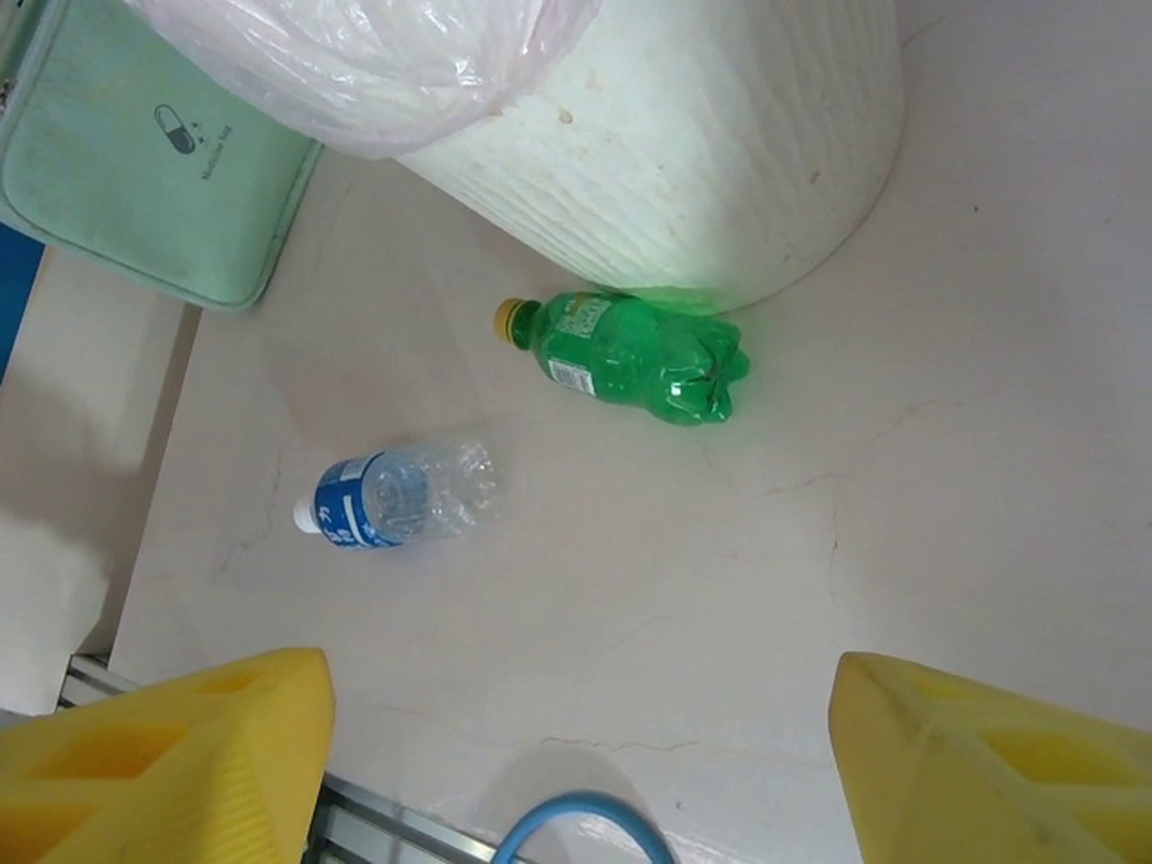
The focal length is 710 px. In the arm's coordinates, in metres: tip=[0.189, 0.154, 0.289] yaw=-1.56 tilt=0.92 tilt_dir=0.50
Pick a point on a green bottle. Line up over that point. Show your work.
Green bottle: at (630, 357)
Going straight down, the gripper lands at: (900, 668)
Offset right in the picture ~ -0.104 m
Offset up in the picture ~ 0.155 m
Picture right, in the arm's axes = (cos(yaw), sin(yaw)) = (cos(-1.56), sin(-1.56)) = (0.011, -1.000)
Picture up, in the arm's axes = (-sin(yaw), cos(yaw)) = (1.000, 0.011)
Move = offset right * picture right + offset up * picture up = -0.104 * (0.011, -1.000) + 0.155 * (1.000, 0.011) = (0.154, 0.106) m
Goal = tip + move = (0.189, 0.154) + (0.154, 0.106) = (0.343, 0.260) m
Length of the move = sqrt(0.154**2 + 0.106**2) = 0.187 m
Lined up before moving (within 0.02 m)? 0.187 >= 0.02, so no
